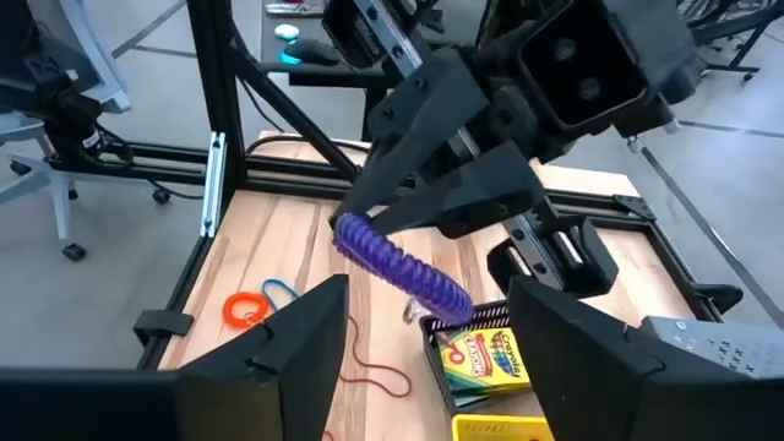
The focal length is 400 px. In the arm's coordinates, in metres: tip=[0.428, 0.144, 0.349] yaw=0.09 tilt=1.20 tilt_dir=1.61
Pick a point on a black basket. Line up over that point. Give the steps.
Black basket: pixel (491, 312)
Spot straight below the gripper: below the image
Offset right in the image ≈ 0.154 m
Offset up in the image ≈ 0.225 m
Image right, in the arm's axes = (cos(yaw), sin(yaw)) = (cos(0.09), sin(0.09)) = (0.996, 0.090)
Image up, in the arm's axes = (-sin(yaw), cos(yaw)) = (-0.090, 0.996)
Move = offset right × image right + offset up × image up = 0.154 × (0.996, 0.090) + 0.225 × (-0.090, 0.996) = (0.133, 0.238) m
New position = tip + move = (0.428, 0.144) + (0.133, 0.238) = (0.561, 0.382) m
Distance to move = √(0.133² + 0.238²) = 0.273 m
Lined up to begin with (within 0.02 m)? 0.273 ≥ 0.02, so no
